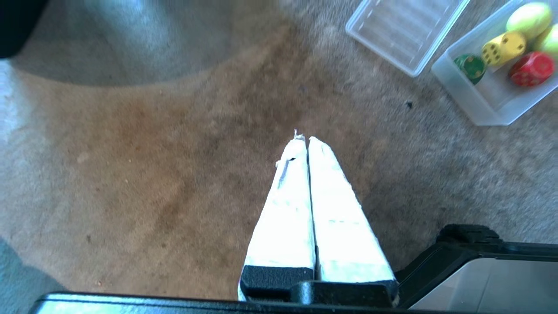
- The spot at [498, 104] closer than 360 millimeters to the lens? Yes or no?
- No.
- quick q: the spot at [378, 101] under 300 millimeters from the cam? Yes or no?
- No.
- Tell me how far into the scene the spot at [100, 15] sits, measured from the camera.
- It's about 620 millimeters away.
- What distance is the spot at [340, 107] from the camera at?
- It's about 602 millimeters away.
- The spot at [32, 250] from the spot at [340, 107], distance?
- Somewhere around 728 millimeters.
- Say the depth of the spot at [340, 145].
- About 599 millimeters from the camera.
- Estimate the distance between the camera and the spot at [53, 161].
- Roughly 609 millimeters from the viewpoint.
- Tell me how far into the scene the spot at [32, 250] sits, measured from the camera.
- 603 millimeters.
